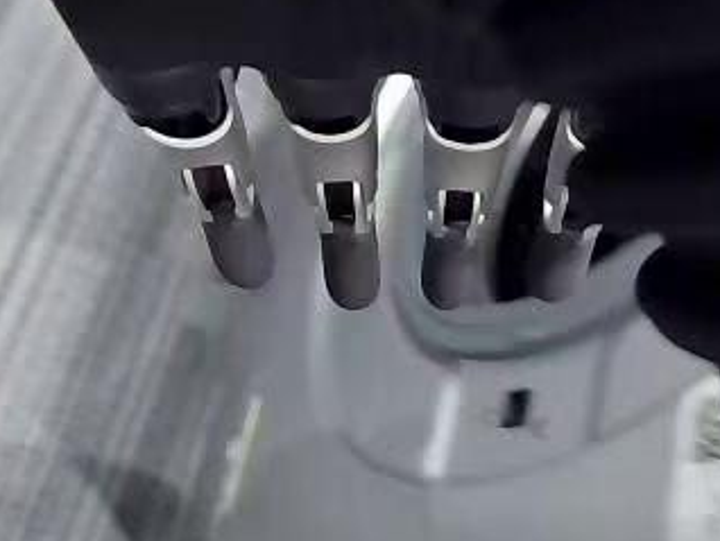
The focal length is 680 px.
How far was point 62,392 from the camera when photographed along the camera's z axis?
2.032ft

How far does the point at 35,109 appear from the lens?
2.267ft

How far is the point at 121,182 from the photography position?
0.702m

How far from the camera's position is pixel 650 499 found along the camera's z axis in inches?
7.74

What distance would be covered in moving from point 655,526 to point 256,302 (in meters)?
0.567

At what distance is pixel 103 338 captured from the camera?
2.125ft

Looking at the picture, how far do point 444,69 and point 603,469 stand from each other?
0.615 ft

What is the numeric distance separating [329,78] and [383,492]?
304 mm

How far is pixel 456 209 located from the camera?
140 millimetres

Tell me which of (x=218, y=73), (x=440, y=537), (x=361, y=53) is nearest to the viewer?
(x=361, y=53)

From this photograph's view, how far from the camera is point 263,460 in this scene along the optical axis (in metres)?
0.566

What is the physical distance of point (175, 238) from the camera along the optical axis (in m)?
0.706

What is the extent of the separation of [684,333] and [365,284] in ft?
0.340

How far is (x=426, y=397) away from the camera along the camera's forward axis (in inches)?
14.27

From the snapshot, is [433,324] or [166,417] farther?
[166,417]

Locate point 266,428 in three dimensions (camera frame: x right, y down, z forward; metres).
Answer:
(-0.083, 0.139, 0.594)

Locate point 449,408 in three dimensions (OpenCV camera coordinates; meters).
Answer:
(0.043, 0.070, 0.336)

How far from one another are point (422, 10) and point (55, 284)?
2.089 feet

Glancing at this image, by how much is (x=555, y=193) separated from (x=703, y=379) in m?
0.117

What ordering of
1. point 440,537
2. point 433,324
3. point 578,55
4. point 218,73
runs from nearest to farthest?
point 578,55
point 218,73
point 440,537
point 433,324

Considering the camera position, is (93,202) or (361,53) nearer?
(361,53)

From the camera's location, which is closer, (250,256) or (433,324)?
(250,256)

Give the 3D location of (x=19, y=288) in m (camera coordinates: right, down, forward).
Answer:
(-0.284, 0.022, 0.634)
